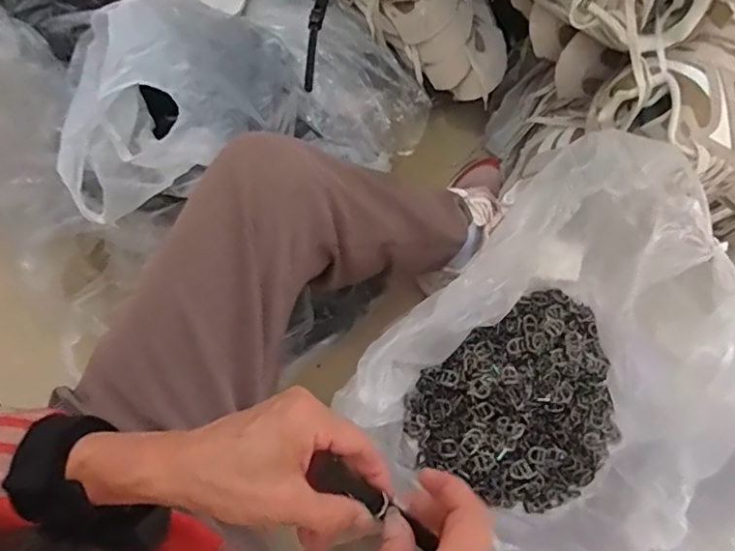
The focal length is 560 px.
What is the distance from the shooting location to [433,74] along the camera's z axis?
807 mm

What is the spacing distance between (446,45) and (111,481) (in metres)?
0.680

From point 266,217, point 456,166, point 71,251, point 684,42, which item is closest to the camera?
point 266,217

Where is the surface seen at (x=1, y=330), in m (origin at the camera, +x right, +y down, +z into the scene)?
(-0.512, 0.079, 0.811)

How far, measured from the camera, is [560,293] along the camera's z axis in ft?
1.977

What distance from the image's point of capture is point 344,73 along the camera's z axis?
0.767m

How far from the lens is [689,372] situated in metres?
0.450

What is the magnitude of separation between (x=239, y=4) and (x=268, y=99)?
0.711 feet

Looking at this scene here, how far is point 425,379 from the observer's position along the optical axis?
57.1 cm

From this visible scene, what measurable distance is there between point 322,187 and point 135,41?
0.227 meters

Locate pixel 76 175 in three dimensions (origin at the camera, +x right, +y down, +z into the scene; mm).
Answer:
(-315, -107, 636)

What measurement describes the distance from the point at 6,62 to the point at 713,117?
2.544ft

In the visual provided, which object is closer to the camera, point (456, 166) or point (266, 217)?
point (266, 217)

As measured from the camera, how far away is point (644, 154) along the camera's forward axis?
505mm

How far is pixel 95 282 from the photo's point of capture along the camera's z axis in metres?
0.746

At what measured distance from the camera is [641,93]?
1.845ft

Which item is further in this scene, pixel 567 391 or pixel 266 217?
pixel 567 391

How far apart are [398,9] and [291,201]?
1.401 feet

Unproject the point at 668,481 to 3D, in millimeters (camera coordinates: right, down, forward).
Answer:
(266, 182, 467)

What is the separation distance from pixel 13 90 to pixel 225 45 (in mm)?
281

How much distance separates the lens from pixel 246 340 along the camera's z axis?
0.455 m

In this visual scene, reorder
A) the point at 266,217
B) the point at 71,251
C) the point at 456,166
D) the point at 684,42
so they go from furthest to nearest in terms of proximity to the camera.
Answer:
1. the point at 456,166
2. the point at 71,251
3. the point at 684,42
4. the point at 266,217

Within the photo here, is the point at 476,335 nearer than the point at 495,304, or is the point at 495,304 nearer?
the point at 495,304
